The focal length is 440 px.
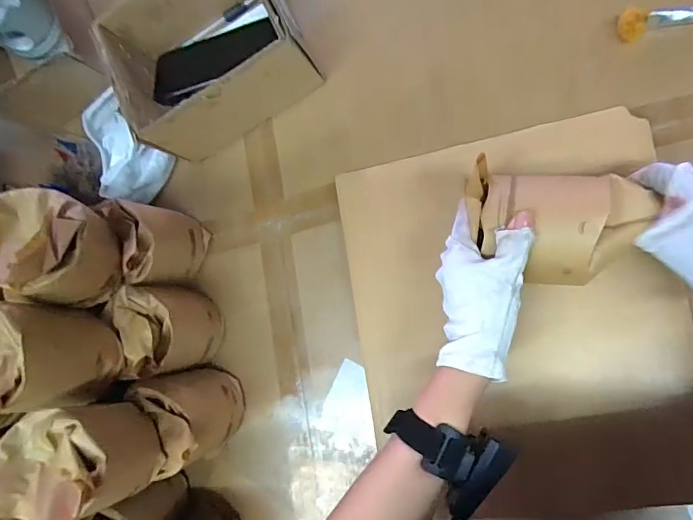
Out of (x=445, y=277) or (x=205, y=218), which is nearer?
(x=445, y=277)

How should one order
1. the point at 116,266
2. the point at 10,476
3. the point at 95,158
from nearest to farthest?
1. the point at 10,476
2. the point at 116,266
3. the point at 95,158

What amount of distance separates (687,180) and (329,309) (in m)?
0.357

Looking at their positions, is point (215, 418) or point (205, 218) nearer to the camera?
point (215, 418)

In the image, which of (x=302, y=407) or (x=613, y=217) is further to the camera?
(x=302, y=407)

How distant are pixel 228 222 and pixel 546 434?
1.413ft

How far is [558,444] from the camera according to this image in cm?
39.8

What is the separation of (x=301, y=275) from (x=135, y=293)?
0.544 feet

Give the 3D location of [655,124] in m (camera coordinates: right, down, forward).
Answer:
(0.310, -0.136, 0.415)

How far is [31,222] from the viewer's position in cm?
42.6

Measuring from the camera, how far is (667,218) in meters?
0.312

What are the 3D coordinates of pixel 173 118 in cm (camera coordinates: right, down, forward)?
(-17.2, -14.2, 48.5)

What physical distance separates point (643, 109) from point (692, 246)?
7.34 inches

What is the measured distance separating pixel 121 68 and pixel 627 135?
0.531 meters

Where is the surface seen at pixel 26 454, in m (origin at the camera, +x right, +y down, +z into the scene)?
(-0.251, 0.156, 0.382)

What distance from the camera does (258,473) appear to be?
520 millimetres

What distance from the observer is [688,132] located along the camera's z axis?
0.405 m

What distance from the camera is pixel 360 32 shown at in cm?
52.6

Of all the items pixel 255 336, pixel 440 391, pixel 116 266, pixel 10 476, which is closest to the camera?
pixel 440 391

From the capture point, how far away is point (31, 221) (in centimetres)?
42.5

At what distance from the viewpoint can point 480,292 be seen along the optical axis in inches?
13.13

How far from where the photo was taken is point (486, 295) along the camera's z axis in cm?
33.1

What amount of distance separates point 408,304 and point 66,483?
31.8cm
